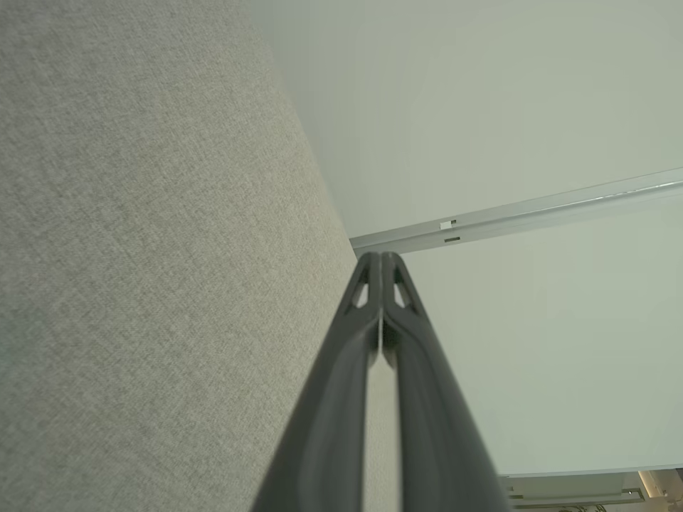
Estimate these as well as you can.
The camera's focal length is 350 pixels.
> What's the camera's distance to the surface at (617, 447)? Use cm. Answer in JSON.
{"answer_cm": 92.8}
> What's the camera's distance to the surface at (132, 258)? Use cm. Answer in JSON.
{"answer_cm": 16.8}
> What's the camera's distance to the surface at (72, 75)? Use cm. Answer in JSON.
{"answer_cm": 15.4}
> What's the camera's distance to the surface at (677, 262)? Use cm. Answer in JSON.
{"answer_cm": 68.2}
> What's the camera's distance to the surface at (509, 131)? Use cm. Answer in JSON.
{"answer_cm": 63.3}
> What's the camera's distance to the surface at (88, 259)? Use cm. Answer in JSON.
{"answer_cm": 15.0}
